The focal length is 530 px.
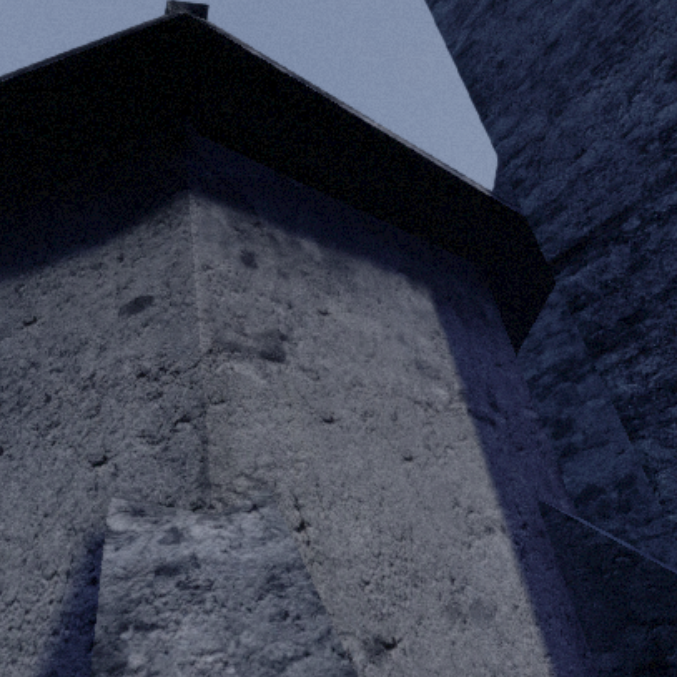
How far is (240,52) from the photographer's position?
2744 millimetres

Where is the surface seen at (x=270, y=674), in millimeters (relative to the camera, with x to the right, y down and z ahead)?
(-183, 893, 1339)

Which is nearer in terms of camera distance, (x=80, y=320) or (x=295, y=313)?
(x=80, y=320)

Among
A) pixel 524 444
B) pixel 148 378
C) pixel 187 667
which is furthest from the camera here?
pixel 524 444

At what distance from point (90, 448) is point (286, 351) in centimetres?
108

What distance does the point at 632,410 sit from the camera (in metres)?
3.13

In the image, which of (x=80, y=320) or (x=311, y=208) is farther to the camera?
(x=311, y=208)

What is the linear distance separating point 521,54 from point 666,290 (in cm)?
226

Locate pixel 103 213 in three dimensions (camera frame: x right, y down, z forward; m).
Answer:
(-1.35, -0.71, 3.01)

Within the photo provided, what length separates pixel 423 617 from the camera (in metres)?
2.50

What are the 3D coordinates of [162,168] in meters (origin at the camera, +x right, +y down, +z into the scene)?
(-1.03, -0.97, 3.09)

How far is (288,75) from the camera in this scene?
2.90 metres

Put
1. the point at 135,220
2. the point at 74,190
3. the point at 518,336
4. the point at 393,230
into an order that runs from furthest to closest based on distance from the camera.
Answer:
the point at 518,336 > the point at 393,230 > the point at 74,190 > the point at 135,220

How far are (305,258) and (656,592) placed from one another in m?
2.88

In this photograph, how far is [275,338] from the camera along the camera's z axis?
2815 millimetres

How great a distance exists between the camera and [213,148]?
130 inches

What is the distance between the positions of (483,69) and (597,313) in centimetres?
238

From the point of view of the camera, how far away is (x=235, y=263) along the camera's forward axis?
2.91m

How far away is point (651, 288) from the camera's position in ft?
10.6

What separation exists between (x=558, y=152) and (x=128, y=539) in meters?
3.64

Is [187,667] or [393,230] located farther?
[393,230]

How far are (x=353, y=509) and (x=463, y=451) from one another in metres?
1.11

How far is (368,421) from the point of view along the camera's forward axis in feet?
9.72
